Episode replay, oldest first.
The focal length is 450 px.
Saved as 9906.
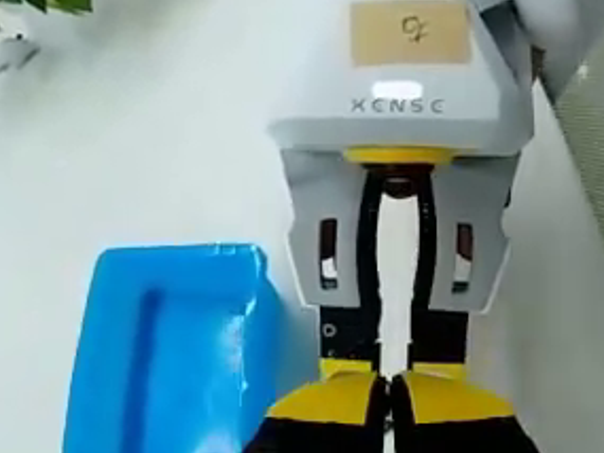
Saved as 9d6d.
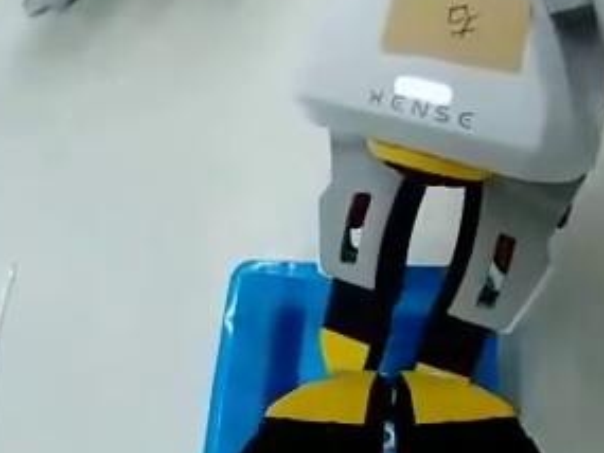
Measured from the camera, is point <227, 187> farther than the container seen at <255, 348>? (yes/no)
Yes.
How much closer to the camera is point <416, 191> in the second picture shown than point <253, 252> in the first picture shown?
4.1 inches.
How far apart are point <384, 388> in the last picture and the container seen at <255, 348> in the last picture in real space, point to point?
4.6 inches.
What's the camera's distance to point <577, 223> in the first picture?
10.5 inches.
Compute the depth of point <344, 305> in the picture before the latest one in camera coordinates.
6.5 inches.
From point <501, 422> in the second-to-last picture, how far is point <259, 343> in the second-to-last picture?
7.2 inches.
